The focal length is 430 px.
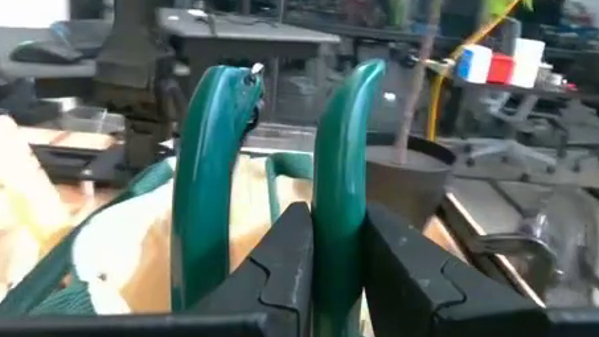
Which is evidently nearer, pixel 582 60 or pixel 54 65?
pixel 54 65

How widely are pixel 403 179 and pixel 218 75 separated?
340 millimetres

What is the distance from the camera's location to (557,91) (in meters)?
2.143

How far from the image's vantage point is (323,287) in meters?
0.092

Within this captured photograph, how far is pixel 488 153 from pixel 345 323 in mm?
3718

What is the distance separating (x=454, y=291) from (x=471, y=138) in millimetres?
3948

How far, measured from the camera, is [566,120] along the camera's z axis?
3687 millimetres

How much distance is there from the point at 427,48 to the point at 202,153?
0.364m

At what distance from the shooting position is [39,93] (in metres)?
0.775

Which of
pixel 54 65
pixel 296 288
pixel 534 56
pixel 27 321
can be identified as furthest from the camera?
pixel 534 56

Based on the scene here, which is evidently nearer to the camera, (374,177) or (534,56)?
(374,177)

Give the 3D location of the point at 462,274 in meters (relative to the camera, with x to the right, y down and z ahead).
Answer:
(0.026, 0.017, 0.069)

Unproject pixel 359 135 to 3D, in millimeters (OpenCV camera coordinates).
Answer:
(13, -7, 96)

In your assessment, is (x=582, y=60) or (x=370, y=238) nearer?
(x=370, y=238)

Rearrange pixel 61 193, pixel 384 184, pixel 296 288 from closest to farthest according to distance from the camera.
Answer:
pixel 296 288 → pixel 384 184 → pixel 61 193

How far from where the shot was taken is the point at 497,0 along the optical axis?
0.375m

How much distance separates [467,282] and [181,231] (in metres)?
0.061

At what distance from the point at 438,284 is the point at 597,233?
72.40 inches

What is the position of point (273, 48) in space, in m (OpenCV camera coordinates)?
(-0.066, -0.302, 1.057)

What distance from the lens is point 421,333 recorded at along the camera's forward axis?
0.210 ft

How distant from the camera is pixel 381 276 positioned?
81mm

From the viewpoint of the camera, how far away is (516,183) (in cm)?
314.1

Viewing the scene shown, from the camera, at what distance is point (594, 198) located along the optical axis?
119.07 inches
